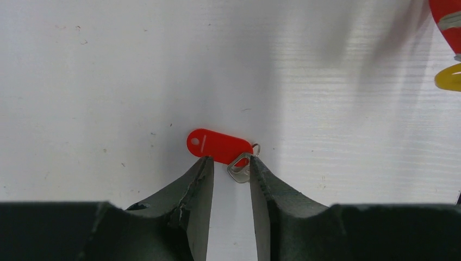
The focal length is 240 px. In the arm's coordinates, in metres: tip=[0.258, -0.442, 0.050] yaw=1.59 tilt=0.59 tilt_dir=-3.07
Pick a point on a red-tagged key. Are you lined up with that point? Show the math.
Red-tagged key: at (209, 143)
Going straight down, the gripper lands at: (232, 148)
Error right in the picture: about -0.018 m
Error up in the picture: about 0.003 m
Picture right, in the arm's axes = (cos(yaw), sin(yaw)) = (cos(1.59), sin(1.59)) = (-0.019, 1.000)
Picture up, in the arm's axes = (-sin(yaw), cos(yaw)) = (-1.000, -0.019)
Move = error right * picture right + error up * picture up = -0.018 * (-0.019, 1.000) + 0.003 * (-1.000, -0.019) = (-0.003, -0.018) m
Target = tip + move = (0.258, -0.442) + (-0.003, -0.018) = (0.255, -0.460) m
Distance to move = sqrt((-0.003)^2 + (-0.018)^2) = 0.018 m
Lined up (within 0.02 m)? 0.018 < 0.02, so yes
